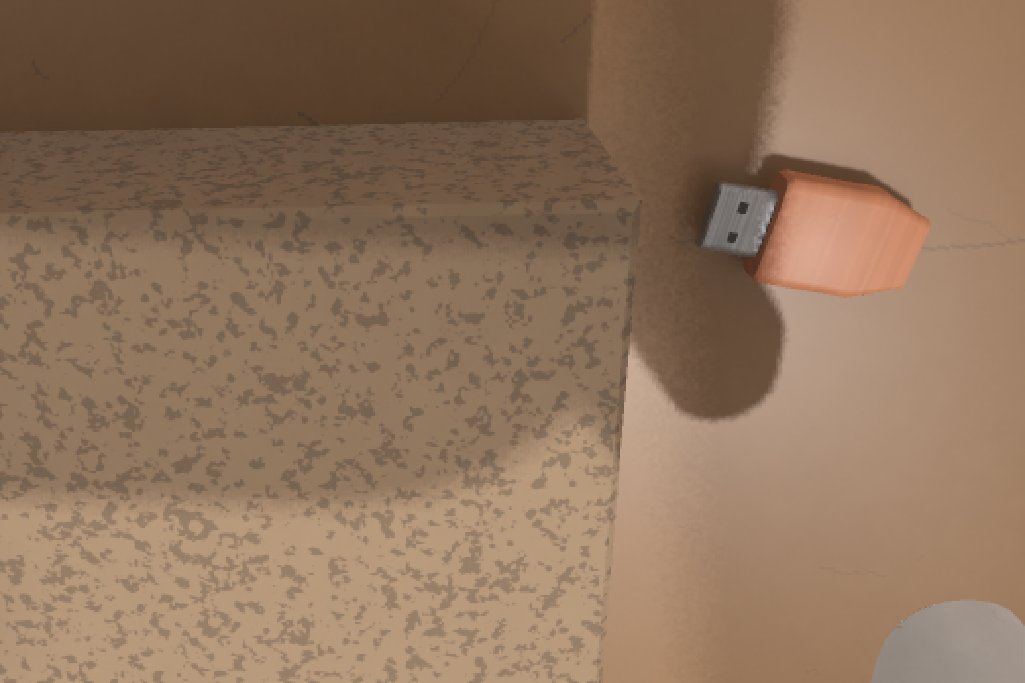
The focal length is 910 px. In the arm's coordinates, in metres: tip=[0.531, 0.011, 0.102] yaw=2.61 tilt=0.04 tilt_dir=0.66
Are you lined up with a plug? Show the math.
Plug: pixel (815, 234)
Going straight down, the gripper lands at: (404, 619)
Error right in the image ≈ 0.047 m
Error up in the image ≈ 0.033 m
Image right, in the arm's axes = (cos(yaw), sin(yaw)) = (cos(2.61), sin(2.61)) = (-0.862, 0.507)
Image up, in the arm's axes = (-sin(yaw), cos(yaw)) = (-0.507, -0.862)
Move = error right · image right + error up · image up = 0.047 · (-0.862, 0.507) + 0.033 · (-0.507, -0.862) = (-0.057, -0.005) m
Goal = tip + move = (0.531, 0.011) + (-0.057, -0.005) = (0.474, 0.006) m
Distance to move = √((-0.057)² + (-0.005)²) = 0.057 m
Lined up (within 0.02 m)? 0.057 ≥ 0.02, so no
